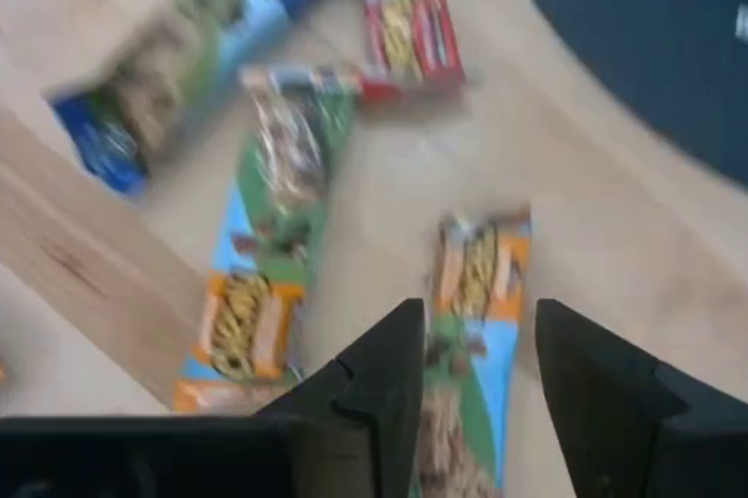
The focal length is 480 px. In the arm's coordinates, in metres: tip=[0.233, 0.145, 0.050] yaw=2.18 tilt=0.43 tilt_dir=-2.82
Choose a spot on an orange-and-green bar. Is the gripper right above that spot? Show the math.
Orange-and-green bar: at (473, 299)
Where the gripper would land: (443, 298)
Gap right in the picture ≈ 0.010 m
Gap up in the picture ≈ 0.000 m
Picture right, in the arm's axes = (cos(yaw), sin(yaw)) = (cos(2.18), sin(2.18)) = (-0.572, 0.820)
Picture up, in the arm's axes = (-sin(yaw), cos(yaw)) = (-0.820, -0.572)
Move = gap right × picture right + gap up × picture up = 0.010 × (-0.572, 0.820) + 0.000 × (-0.820, -0.572) = (-0.006, 0.008) m
New position = tip + move = (0.233, 0.145) + (-0.006, 0.008) = (0.227, 0.153) m
Length of the move = √((-0.006)² + 0.008²) = 0.010 m
Lined up (within 0.02 m)? 0.010 < 0.02, so yes
